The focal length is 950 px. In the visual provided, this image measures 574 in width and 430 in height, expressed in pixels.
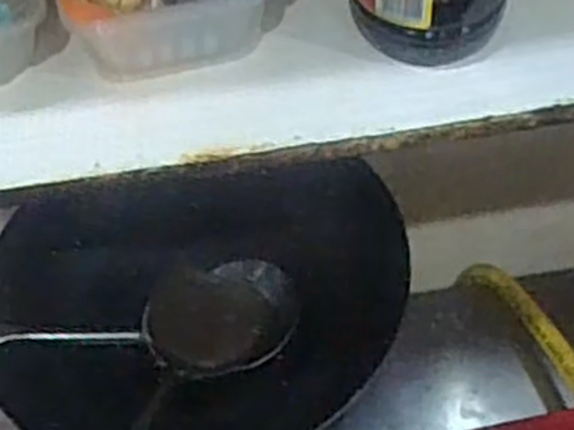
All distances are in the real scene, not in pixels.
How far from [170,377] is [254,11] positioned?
0.345m

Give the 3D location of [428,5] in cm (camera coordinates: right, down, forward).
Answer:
(8.4, -12.6, 57.3)

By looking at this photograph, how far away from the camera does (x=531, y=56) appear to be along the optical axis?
24.37 inches

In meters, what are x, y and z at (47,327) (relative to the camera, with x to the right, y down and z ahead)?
(-0.204, 0.096, 0.803)

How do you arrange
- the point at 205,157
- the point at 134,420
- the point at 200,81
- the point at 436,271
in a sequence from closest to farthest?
the point at 205,157
the point at 200,81
the point at 134,420
the point at 436,271

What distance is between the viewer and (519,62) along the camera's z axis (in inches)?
24.19

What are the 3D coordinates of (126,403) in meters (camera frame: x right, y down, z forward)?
(-0.135, 0.157, 0.791)

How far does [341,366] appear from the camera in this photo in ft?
2.688

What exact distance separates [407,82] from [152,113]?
0.164 metres

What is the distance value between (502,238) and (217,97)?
568 mm

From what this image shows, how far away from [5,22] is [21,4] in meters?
0.026

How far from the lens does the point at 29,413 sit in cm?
75.7

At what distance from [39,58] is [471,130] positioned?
0.291 metres

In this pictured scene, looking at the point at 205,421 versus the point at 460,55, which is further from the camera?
the point at 205,421

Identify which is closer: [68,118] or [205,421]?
[68,118]

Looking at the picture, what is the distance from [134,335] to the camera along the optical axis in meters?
0.819

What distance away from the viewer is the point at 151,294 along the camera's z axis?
32.82 inches

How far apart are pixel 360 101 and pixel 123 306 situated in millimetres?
329

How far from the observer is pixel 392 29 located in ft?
2.023

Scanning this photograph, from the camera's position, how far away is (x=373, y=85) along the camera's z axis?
0.611m

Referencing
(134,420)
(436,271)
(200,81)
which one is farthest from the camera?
(436,271)

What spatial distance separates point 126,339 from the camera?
81.5 centimetres

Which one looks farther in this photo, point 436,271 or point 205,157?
point 436,271
